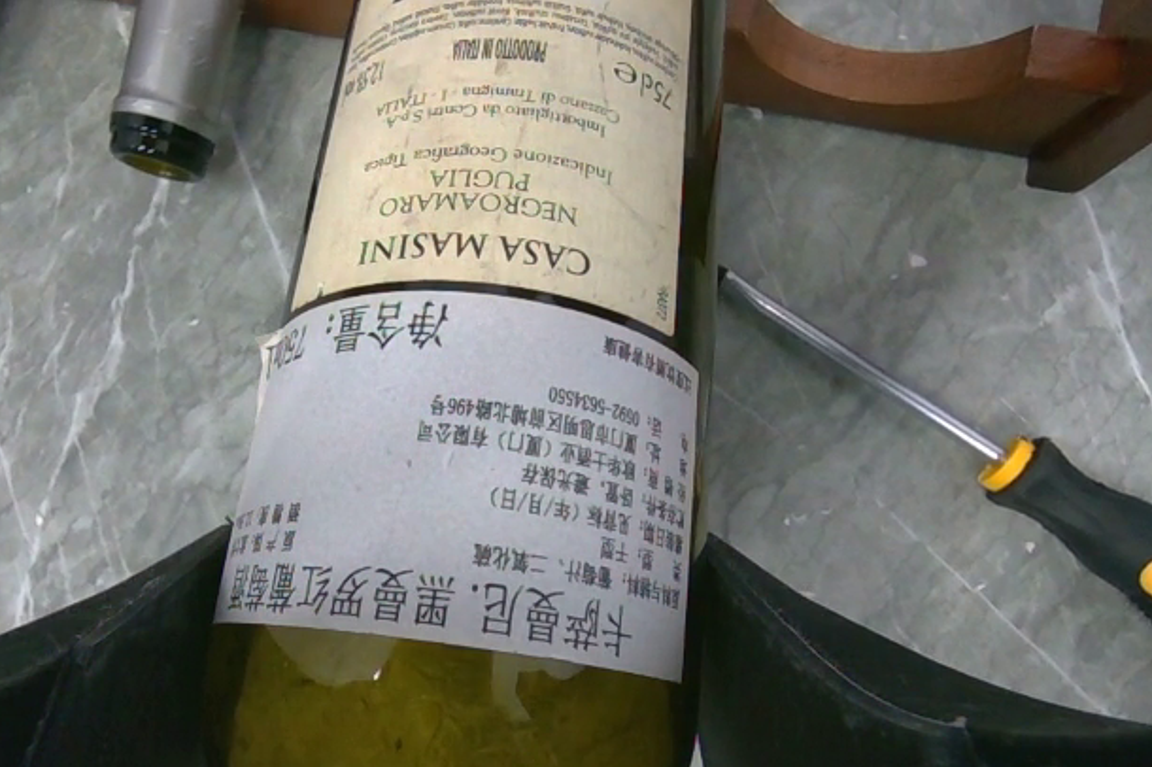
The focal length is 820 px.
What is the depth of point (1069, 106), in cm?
21.1
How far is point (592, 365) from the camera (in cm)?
10.7
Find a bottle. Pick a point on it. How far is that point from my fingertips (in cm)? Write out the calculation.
Where the fingertips would meet: at (464, 549), depth ≈ 14.9 cm
Bottle: at (456, 637), depth ≈ 9.4 cm
Forward = object depth - fingertip depth = 9.4 - 14.9 = -5.5 cm
Right of the fingertips ≈ 0.1 cm
Down from the fingertips ≈ 0.3 cm
Total distance = √(forward² + right² + down²) = √((-5.5)² + 0.1² + 0.3²) = 5.5 cm
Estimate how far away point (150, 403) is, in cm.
25.9
